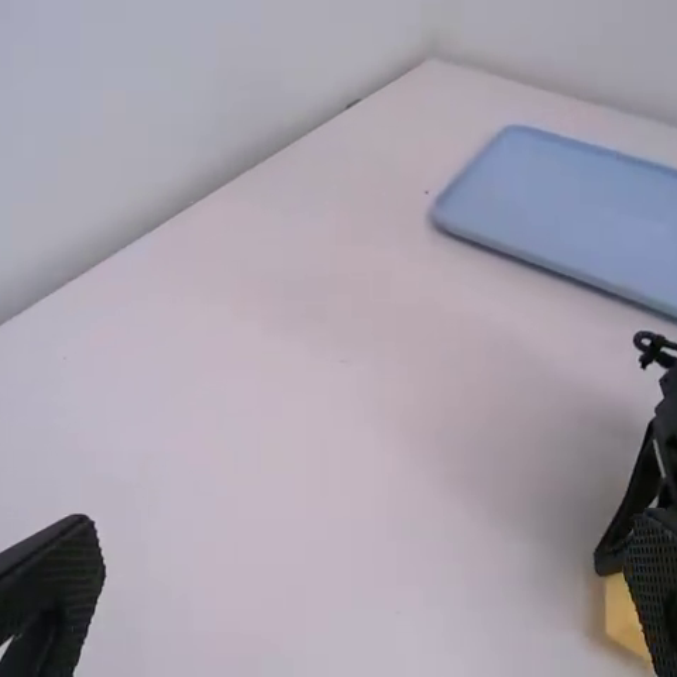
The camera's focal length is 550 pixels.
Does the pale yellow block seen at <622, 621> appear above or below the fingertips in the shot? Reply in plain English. In the shot, the pale yellow block seen at <622, 621> is below the fingertips.
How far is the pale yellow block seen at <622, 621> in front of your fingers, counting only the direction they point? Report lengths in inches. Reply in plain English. Measured along the approach axis, the fingertips are short of the pale yellow block seen at <622, 621> by 3.9in.
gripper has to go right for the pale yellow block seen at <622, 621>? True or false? true
